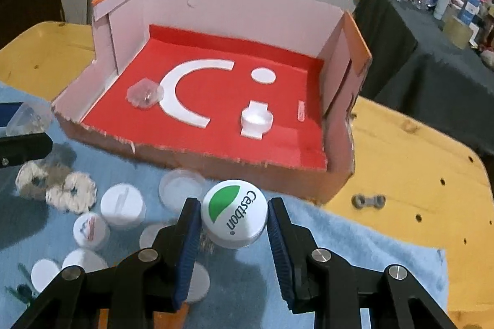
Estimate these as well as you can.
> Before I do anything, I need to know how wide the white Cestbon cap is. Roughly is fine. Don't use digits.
Three centimetres
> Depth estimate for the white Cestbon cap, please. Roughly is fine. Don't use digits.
Eleven centimetres
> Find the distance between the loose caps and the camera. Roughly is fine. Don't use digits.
Eighteen centimetres
